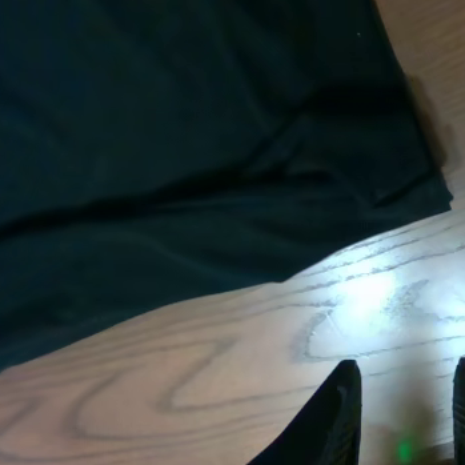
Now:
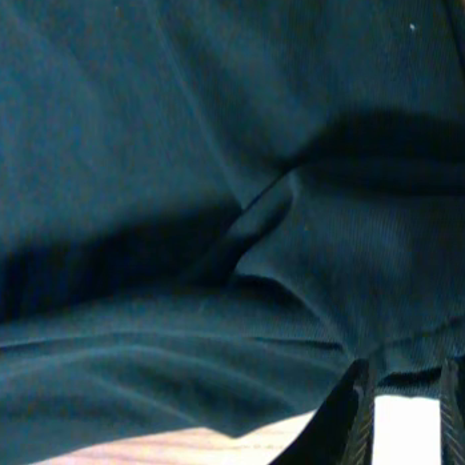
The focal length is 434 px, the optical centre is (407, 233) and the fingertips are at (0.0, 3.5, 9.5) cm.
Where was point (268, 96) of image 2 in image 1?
[282, 74]
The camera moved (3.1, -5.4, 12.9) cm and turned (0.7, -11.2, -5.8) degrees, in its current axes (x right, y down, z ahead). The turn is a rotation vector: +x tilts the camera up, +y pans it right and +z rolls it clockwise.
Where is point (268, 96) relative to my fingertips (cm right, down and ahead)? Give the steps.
In image 1: (282, 74)
Lens distortion: small
Without the rotation = (282, 74) rotated by (-0.7, 11.2, 5.8) degrees = (386, 78)
Shift in x = 386 - 268 = 118 px
Pixels from centre = 386 - 407 = -21 px
Depth = (focal length * move right - pixels from centre * move ahead) / shift = (434 * 3.1 - (-21) * 12.9) / 118 = (1345.4 - (-270.9)) / 118 = 1616.3 / 118 = 13.7 cm
Right of the camera = (x - centre x) * depth / focal length = (268 - 407) * 13.7 / 434 = -4.4 cm
Down from the camera = (y - centre y) * depth / focal length = (96 - 233) * 13.7 / 434 = -4.3 cm
Offset = (right, down, depth) - fingertips = (-4.4, -4.3, 13.7) - (0.0, 3.5, 9.5) = (-4.4, -7.8, 4.2) cm
Between the fingers? no
